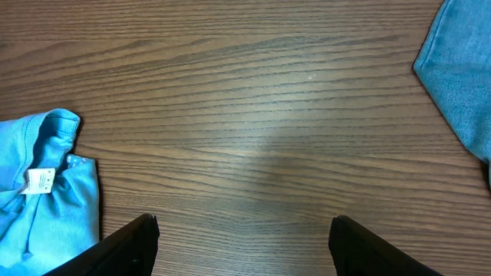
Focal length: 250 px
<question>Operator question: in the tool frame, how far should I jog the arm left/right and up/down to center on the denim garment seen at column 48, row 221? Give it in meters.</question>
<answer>0.210 m left, then 0.122 m down.</answer>
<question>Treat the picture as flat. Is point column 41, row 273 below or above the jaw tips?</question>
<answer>Below.</answer>
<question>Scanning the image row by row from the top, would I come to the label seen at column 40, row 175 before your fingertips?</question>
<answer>Yes.</answer>
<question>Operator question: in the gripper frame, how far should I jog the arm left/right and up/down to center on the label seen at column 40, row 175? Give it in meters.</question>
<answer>0.216 m left, then 0.075 m down.</answer>
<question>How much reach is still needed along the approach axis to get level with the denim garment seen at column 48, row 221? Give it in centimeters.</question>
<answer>13.0 cm.</answer>
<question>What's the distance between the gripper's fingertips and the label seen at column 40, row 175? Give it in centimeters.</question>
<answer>27.2 cm.</answer>
